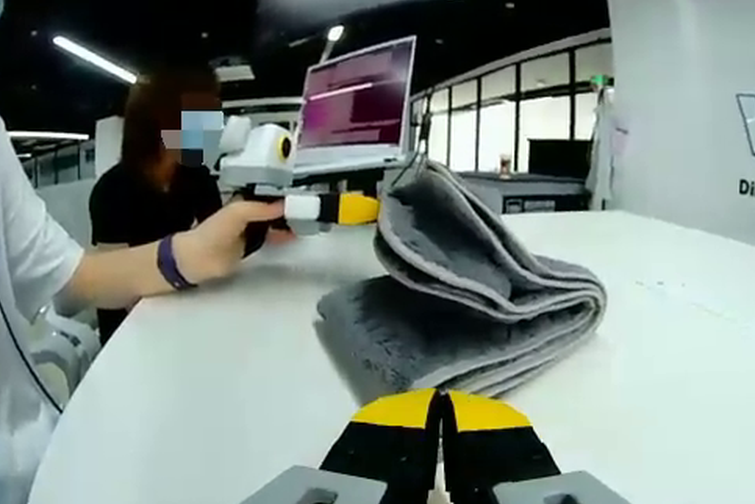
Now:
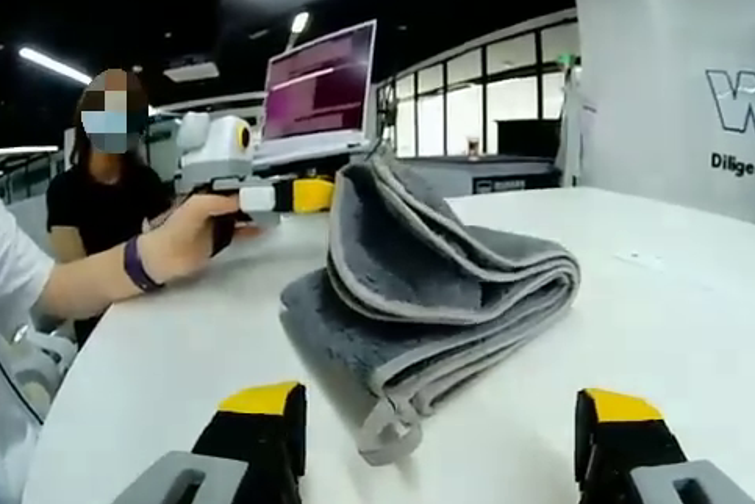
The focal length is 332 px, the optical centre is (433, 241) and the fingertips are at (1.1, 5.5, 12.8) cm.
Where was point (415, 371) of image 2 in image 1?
[447, 387]
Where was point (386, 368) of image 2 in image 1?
[422, 383]
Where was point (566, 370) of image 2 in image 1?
[587, 394]
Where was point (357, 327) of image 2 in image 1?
[395, 341]
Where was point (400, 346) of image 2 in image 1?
[436, 361]
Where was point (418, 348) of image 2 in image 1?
[452, 364]
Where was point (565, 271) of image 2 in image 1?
[592, 295]
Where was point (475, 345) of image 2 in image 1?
[505, 364]
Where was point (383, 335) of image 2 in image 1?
[421, 350]
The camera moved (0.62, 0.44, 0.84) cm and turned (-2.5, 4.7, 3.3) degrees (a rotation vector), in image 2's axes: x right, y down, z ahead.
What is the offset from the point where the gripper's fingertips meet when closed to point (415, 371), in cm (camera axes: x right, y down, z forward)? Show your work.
Match in image 1: (447, 387)
Lens distortion: too large to triangulate
Depth ≈ 15.3 cm
Right of the camera ≈ -0.9 cm
Down from the camera ≈ 6.3 cm
Offset = (right, down, depth) − fingertips = (-0.9, 6.3, 15.3) − (1.1, 5.5, 12.8) = (-2.0, 0.8, 2.5) cm
Would closing now pinch that exact spot? no
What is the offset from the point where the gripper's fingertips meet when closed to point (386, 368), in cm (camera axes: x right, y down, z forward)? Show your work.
Match in image 1: (422, 383)
Lens distortion: too large to triangulate
Depth ≈ 14.1 cm
Right of the camera ≈ -2.1 cm
Down from the camera ≈ 5.7 cm
Offset = (right, down, depth) − fingertips = (-2.1, 5.7, 14.1) − (1.1, 5.5, 12.8) = (-3.2, 0.2, 1.3) cm
Would closing now pinch that exact spot? maybe
